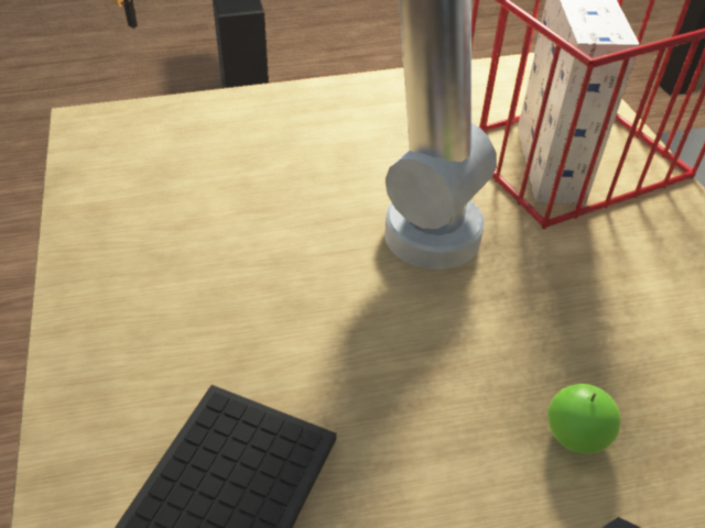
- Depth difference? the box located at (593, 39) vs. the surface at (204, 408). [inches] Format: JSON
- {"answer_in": 4.1}
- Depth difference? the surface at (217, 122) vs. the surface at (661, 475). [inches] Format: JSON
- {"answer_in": 14.4}
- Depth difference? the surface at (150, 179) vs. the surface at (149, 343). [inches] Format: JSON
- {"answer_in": 7.4}
